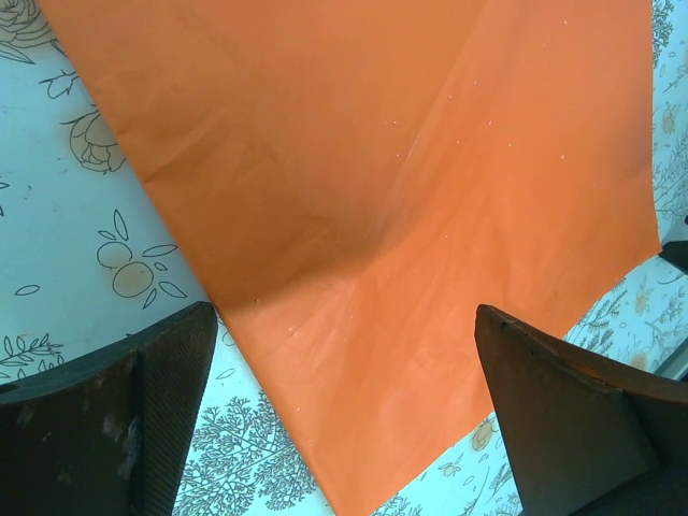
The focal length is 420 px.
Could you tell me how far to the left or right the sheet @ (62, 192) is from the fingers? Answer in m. Left 0.083 meters.
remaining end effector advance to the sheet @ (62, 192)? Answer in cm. Approx. 1.0 centimeters.
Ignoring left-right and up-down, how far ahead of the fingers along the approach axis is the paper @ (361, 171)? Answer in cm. Approx. 5.4 centimeters.
